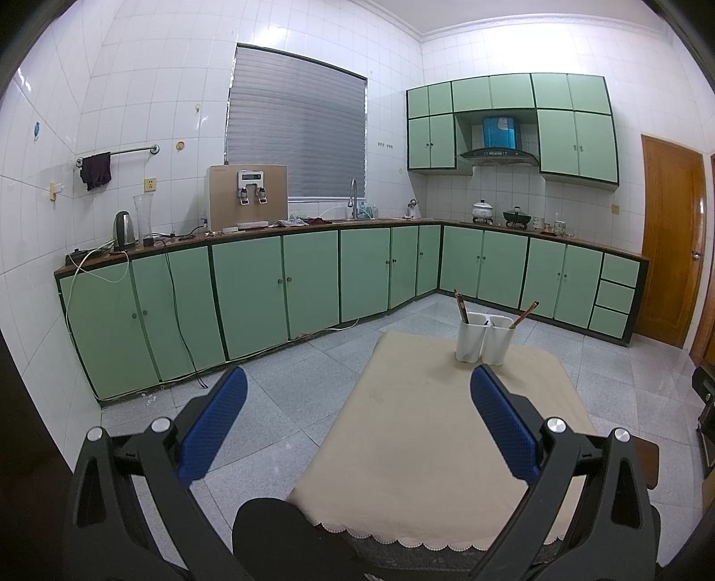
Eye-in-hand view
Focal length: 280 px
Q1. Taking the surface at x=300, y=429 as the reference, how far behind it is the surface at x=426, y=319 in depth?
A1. 3.9 ft

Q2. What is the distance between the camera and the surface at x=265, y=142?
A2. 6.0 ft

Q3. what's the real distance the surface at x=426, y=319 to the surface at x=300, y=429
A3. 4.9 ft

